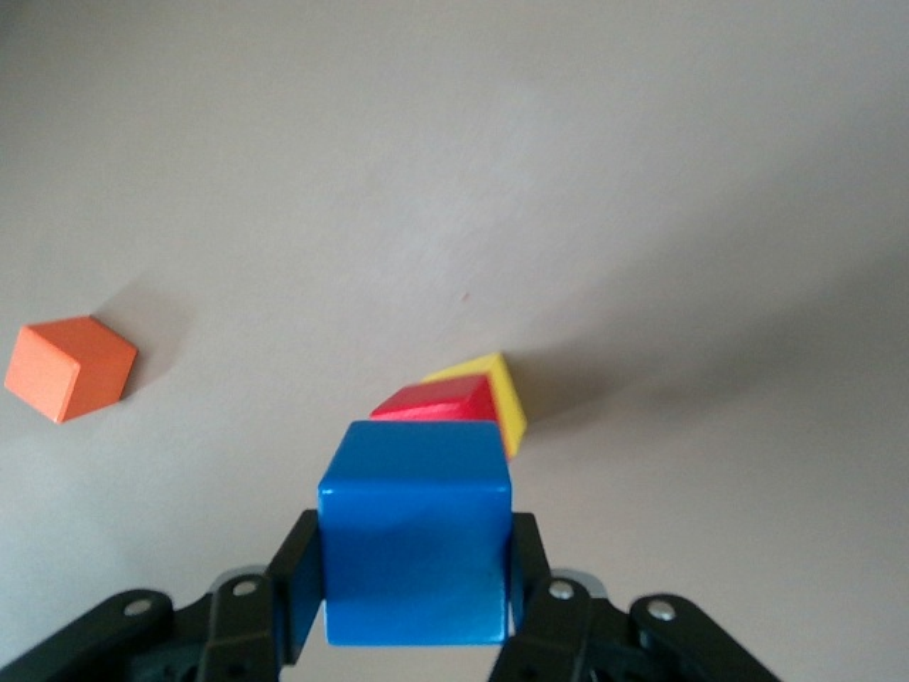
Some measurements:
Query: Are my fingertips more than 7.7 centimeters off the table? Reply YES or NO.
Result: YES
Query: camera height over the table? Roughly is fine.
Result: 32 centimeters
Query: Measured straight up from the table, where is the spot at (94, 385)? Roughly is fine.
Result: 3 centimeters
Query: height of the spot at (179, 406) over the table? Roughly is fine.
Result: 0 centimeters
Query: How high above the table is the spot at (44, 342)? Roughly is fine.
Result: 5 centimeters
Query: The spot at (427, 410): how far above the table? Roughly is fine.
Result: 10 centimeters
